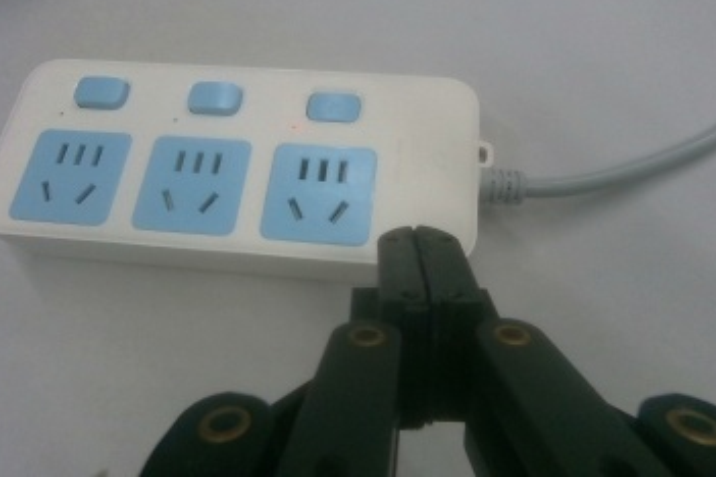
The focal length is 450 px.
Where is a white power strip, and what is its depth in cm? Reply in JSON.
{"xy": [227, 168], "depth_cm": 14.6}
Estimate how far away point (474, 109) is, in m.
0.152
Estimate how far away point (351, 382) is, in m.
0.061
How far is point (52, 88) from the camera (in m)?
0.160
